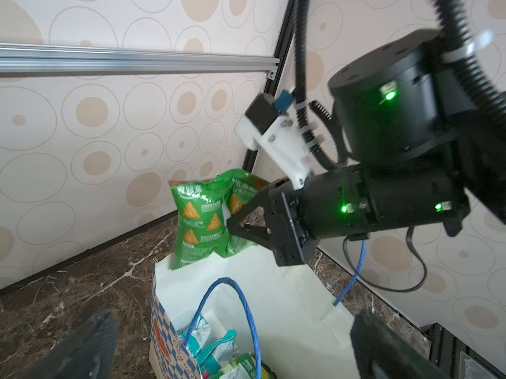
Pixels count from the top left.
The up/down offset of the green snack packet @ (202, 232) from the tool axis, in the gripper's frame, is 0.080 m down.
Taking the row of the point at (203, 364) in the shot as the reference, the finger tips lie above it.
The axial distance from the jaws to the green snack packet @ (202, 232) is 0.161 m.
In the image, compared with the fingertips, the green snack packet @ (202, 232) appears higher.
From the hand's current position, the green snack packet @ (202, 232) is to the left.
